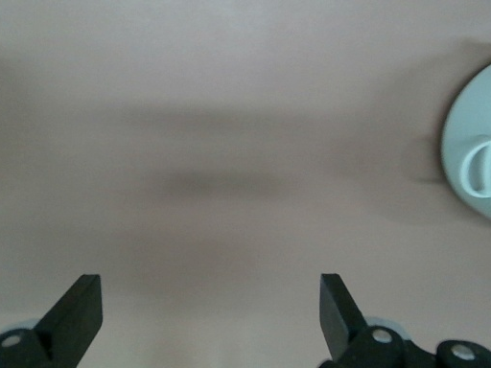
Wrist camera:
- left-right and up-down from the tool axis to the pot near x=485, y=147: Right 29.4 cm, then up 3.4 cm.
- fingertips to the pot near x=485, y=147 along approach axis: 25.8 cm.
